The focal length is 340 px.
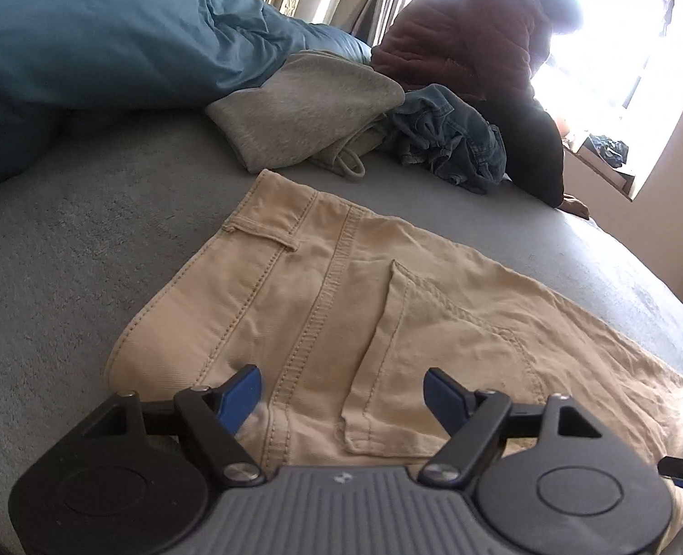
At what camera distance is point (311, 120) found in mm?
323

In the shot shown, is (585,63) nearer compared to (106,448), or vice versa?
(106,448)

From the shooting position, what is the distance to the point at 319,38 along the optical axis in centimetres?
59.6

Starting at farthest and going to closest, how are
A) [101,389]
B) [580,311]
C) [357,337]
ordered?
[580,311]
[357,337]
[101,389]

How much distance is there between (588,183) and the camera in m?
1.319

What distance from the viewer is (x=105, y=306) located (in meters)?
0.157

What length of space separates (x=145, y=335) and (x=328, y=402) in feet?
0.290

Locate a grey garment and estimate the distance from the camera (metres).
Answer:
(303,106), 0.327 metres

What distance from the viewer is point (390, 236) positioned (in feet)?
0.816

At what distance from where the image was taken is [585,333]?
0.901ft

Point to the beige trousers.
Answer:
(385, 311)

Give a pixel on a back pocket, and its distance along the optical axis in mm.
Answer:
[385, 347], 181 mm

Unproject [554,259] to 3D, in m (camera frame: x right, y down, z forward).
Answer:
(0.303, -0.029, 0.412)

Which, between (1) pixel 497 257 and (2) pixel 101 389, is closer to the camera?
(2) pixel 101 389

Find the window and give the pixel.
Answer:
(612, 74)

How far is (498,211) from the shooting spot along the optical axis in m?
0.474

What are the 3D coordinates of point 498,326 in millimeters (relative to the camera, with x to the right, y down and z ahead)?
(114, 35, 225)

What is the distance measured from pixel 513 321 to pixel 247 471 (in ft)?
0.773

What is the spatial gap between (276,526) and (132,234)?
0.220 metres

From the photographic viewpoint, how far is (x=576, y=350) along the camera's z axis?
238mm

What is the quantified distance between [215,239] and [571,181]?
1766 mm

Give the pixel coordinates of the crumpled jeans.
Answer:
[448, 133]
